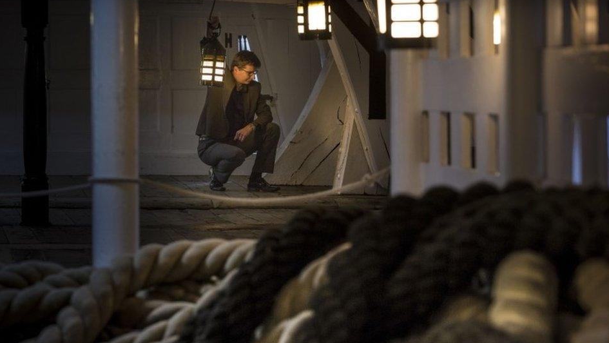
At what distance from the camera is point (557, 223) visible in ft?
6.76

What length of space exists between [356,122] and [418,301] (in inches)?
488

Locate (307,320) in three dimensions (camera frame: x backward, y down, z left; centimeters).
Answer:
(-234, 30, -1)

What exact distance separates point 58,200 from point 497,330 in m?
11.8

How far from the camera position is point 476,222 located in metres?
2.10

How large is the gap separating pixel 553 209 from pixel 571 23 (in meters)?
1.36

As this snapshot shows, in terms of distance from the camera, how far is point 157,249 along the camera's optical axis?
3.21 m

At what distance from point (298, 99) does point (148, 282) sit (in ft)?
45.6

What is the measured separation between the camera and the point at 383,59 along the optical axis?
1364 cm

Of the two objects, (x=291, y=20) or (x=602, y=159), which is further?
(x=291, y=20)

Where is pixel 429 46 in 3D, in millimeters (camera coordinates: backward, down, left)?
(-3693, -400, -399)

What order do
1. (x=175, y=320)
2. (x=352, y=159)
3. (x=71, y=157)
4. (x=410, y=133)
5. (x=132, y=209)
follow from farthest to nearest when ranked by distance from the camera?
(x=71, y=157), (x=352, y=159), (x=132, y=209), (x=410, y=133), (x=175, y=320)

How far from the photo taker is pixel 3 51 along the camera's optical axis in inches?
677

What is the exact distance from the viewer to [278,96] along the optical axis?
55.2 ft

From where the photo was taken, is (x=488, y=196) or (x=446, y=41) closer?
(x=488, y=196)

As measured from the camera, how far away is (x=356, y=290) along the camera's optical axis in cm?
221

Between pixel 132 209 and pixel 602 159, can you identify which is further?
pixel 132 209

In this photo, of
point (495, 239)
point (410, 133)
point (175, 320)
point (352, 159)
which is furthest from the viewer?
point (352, 159)

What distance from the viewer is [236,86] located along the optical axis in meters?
15.1

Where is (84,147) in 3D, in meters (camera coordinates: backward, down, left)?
(-17.29, -0.35, 3.29)

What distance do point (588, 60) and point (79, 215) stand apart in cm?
997

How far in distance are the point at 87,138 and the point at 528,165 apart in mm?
14721

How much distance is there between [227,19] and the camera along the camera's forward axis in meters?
17.3
